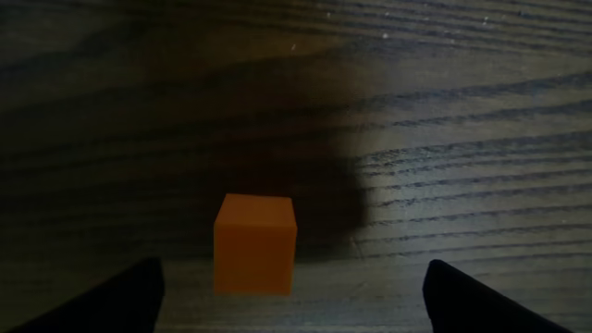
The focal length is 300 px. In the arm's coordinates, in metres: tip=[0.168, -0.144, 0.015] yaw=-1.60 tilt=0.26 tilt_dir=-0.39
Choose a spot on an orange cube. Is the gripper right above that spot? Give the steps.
Orange cube: at (254, 242)
Where the gripper would land: (290, 277)
Offset right in the picture ≈ -0.012 m
Offset up in the picture ≈ 0.012 m
Picture right, in the arm's axes = (cos(yaw), sin(yaw)) = (cos(-1.60), sin(-1.60)) = (-0.029, -1.000)
Picture up, in the arm's axes = (-sin(yaw), cos(yaw)) = (1.000, -0.029)
Move = offset right * picture right + offset up * picture up = -0.012 * (-0.029, -1.000) + 0.012 * (1.000, -0.029) = (0.012, 0.012) m
New position = tip + move = (0.168, -0.144) + (0.012, 0.012) = (0.180, -0.132) m
Length of the move = sqrt(0.012^2 + 0.012^2) = 0.017 m
Lined up (within 0.02 m)? 0.017 < 0.02, so yes
